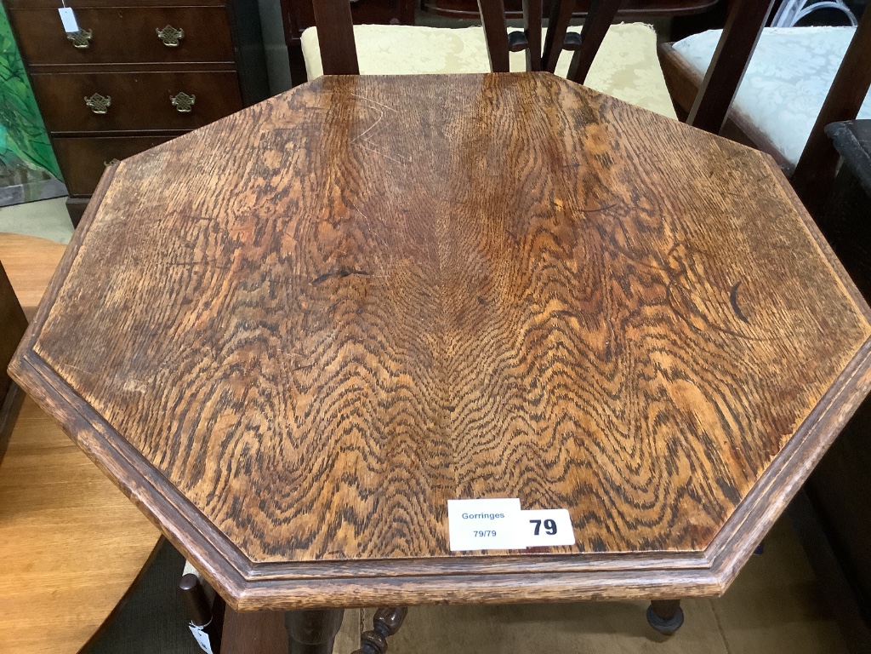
the white damask upholstery at (469,54) length (cm): 45.1
sensor-to-white damask upholstery at (469,54) distance (cm): 131.1
the white paper tag at (484,524) major axis length (cm): 4.9
the white paper tag at (484,524) camera depth (cm): 72.2
